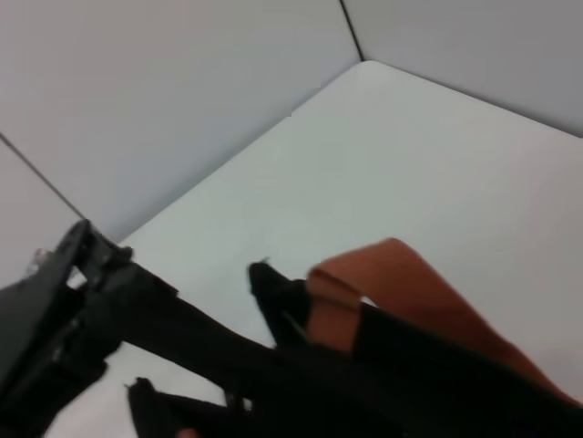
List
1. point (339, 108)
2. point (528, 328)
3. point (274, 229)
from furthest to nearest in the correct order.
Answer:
point (339, 108), point (274, 229), point (528, 328)

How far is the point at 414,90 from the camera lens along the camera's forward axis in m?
0.626

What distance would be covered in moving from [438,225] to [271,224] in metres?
0.177

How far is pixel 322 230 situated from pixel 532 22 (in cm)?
25.2

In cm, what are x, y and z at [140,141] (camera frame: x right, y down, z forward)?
(-18.2, -9.1, 64.1)

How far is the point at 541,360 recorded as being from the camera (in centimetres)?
36.4

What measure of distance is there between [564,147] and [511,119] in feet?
0.214

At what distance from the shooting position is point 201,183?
2.225 ft

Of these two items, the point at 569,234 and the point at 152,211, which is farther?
the point at 152,211

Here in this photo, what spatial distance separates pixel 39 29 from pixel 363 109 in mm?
346

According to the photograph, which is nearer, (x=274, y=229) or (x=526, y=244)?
(x=526, y=244)

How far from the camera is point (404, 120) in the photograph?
0.598 metres

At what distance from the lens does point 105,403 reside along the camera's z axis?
0.523 metres

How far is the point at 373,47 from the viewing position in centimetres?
69.1

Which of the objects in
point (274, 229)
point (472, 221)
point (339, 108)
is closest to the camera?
point (472, 221)

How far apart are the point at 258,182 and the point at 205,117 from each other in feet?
0.368

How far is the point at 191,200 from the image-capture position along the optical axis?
664 millimetres

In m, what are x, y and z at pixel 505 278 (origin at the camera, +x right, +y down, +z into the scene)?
(0.155, 0.044, 0.416)

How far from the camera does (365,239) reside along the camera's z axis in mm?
503

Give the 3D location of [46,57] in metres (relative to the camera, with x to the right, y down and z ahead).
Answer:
(-0.246, -0.159, 0.547)

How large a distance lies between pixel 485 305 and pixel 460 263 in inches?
1.75

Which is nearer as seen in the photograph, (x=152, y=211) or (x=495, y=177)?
(x=495, y=177)

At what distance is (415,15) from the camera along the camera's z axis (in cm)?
57.9
